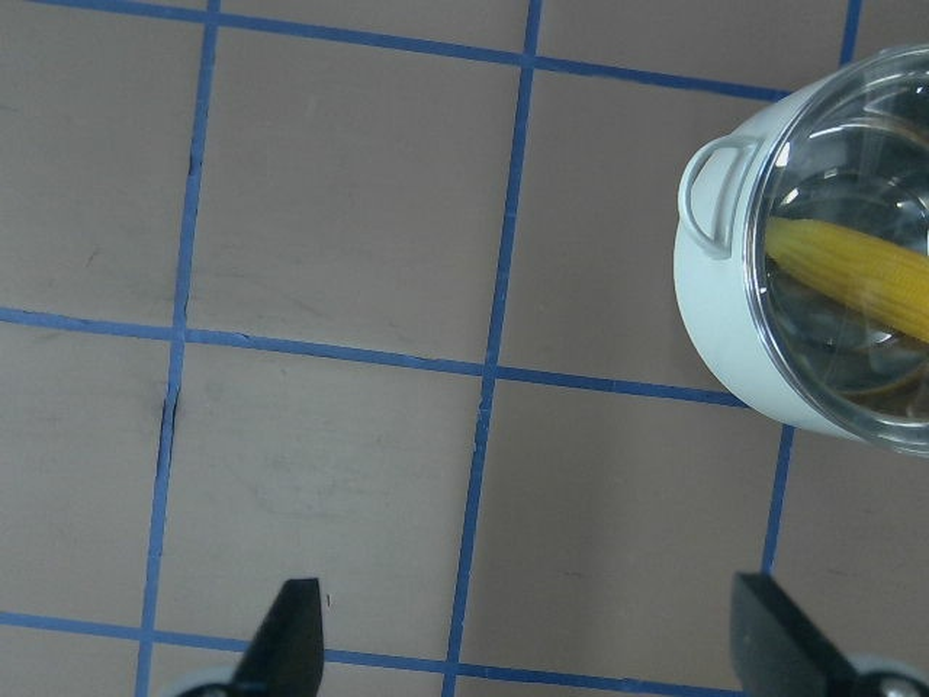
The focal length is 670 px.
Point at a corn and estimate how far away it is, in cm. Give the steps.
Location: (876, 276)
Edges: (840, 300), (867, 236)
Span in the image = sqrt((867 - 840)^2 + (300 - 236)^2) = 69 px
Actual span: about 4.4 cm
Distance from the camera = focal length * actual span / span in the image = 670 * 4.4 / 69 = 42.7 cm
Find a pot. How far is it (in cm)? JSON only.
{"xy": [804, 333], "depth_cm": 46.9}
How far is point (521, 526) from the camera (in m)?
0.527
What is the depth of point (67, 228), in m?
0.506
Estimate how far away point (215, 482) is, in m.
0.519
